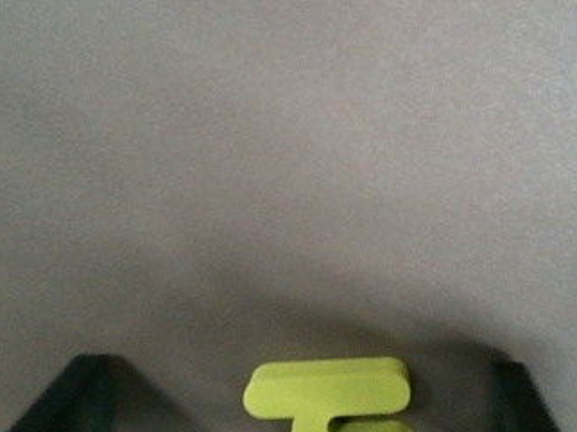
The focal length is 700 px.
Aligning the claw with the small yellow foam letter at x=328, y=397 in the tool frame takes 0.7 cm to the right and 1.2 cm up.
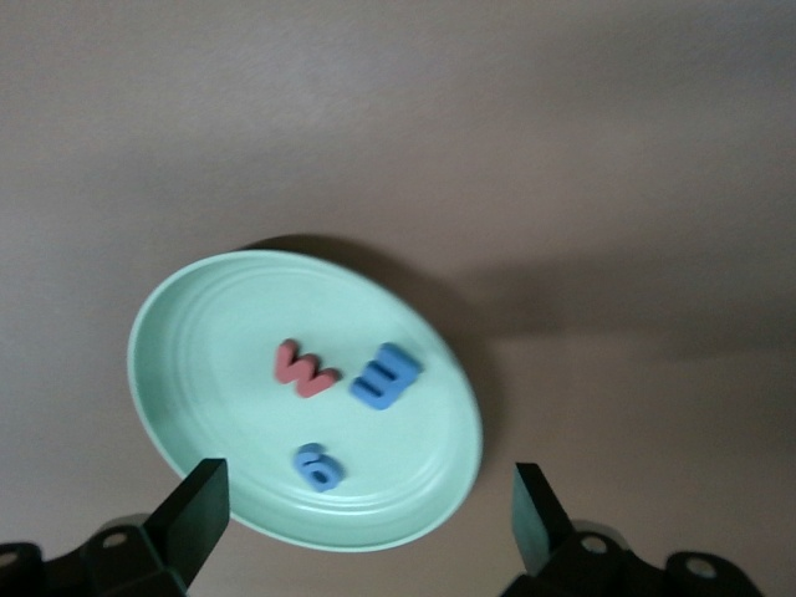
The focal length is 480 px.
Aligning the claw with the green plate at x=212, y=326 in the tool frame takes 9.8 cm to the left and 4.0 cm up.
